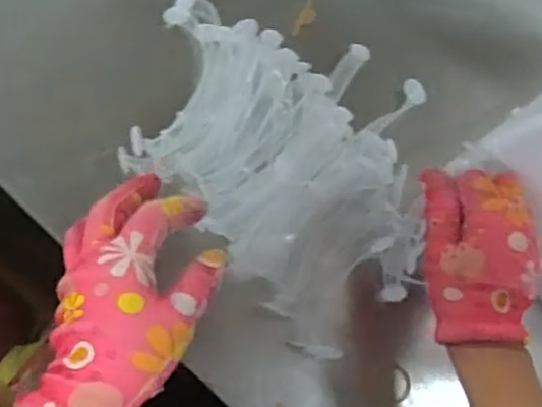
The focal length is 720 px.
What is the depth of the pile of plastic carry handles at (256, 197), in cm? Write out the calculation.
Opposite edges: (117, 152), (420, 253)
Actual span ~ 24.4 cm
Span in the image = sqrt((420 - 117)**2 + (253 - 152)**2) = 319 px
Depth = focal length * actual span / span in the image = 720 * 24.4 / 319 = 55.1 cm
